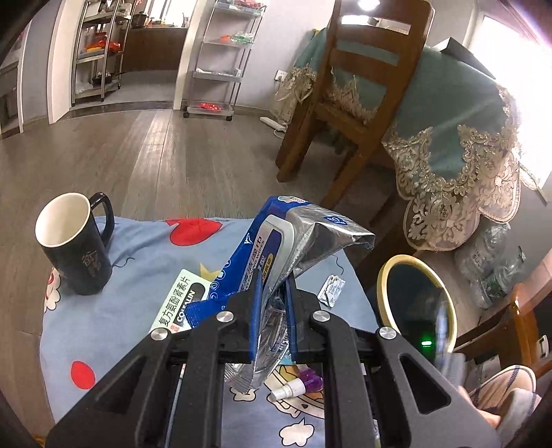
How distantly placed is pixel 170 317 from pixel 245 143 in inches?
42.92

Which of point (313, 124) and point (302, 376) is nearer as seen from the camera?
point (302, 376)

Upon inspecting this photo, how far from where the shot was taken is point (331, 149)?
4.958 feet

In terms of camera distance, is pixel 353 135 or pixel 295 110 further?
pixel 295 110

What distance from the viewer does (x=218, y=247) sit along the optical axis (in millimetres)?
322

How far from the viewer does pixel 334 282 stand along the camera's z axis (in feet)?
1.10

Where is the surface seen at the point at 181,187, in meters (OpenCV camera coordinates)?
(-0.348, -0.146, 0.742)

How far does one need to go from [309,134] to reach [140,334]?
2.822ft

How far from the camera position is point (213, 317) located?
0.08 meters

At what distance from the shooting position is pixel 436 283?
1.288ft

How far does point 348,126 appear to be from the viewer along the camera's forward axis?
58.5 cm

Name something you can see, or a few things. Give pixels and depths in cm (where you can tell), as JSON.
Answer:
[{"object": "draped table", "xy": [458, 138]}, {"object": "black mug", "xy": [74, 248]}, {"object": "wooden chair", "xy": [348, 113], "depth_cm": 62.2}, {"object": "blue cartoon cloth", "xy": [145, 255], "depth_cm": 26.1}]

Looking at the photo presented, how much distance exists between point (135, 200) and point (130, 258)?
1.600 ft

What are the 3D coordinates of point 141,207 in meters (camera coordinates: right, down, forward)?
(-0.443, -0.062, 0.616)

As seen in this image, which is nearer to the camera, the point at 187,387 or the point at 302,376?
the point at 187,387

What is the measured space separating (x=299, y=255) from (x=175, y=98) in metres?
1.61

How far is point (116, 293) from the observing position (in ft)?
0.70

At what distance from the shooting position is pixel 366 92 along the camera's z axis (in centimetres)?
50.2
